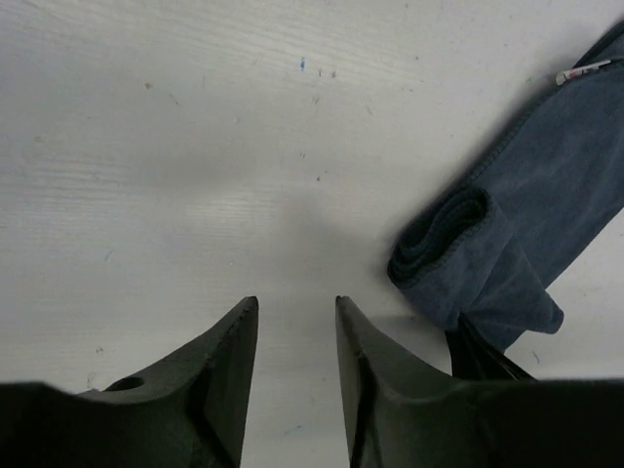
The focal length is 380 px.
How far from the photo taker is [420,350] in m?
0.319

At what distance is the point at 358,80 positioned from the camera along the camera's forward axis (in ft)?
0.699

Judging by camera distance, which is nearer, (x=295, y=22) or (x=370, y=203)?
(x=295, y=22)

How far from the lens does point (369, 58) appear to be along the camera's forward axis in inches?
8.29

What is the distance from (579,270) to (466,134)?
203mm

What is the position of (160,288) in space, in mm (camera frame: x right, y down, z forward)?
(-92, 30, 222)

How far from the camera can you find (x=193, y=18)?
0.577 ft

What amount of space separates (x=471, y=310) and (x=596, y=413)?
274mm

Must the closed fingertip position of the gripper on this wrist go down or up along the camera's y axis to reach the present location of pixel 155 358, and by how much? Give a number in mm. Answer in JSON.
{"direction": "down", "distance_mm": 52}

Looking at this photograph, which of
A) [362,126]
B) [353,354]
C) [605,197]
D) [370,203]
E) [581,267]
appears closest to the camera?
[353,354]

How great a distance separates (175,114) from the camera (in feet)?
0.620

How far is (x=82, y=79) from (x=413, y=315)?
0.261 m

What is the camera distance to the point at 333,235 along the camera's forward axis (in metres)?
0.247

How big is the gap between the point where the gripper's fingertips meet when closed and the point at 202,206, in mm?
94

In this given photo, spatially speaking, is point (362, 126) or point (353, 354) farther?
point (362, 126)

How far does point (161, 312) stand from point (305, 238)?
0.322 ft

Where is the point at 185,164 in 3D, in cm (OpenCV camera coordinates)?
(-7.0, -3.8, 20.0)

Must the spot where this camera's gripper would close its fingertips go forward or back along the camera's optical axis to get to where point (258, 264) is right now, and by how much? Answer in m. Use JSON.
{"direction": "forward", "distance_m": 0.089}

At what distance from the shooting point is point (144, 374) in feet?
0.254

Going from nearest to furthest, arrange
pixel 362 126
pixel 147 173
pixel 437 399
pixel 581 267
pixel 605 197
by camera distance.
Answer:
pixel 437 399, pixel 147 173, pixel 362 126, pixel 605 197, pixel 581 267

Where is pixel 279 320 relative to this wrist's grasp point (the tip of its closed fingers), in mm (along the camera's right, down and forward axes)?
(-18, 32, 111)

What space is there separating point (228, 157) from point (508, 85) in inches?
7.37

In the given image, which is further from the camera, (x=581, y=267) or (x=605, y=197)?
(x=581, y=267)

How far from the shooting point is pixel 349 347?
0.317 ft

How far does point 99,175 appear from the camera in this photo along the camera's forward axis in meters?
0.188

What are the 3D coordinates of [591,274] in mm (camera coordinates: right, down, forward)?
(261, 36, 360)

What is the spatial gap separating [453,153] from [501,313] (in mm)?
135
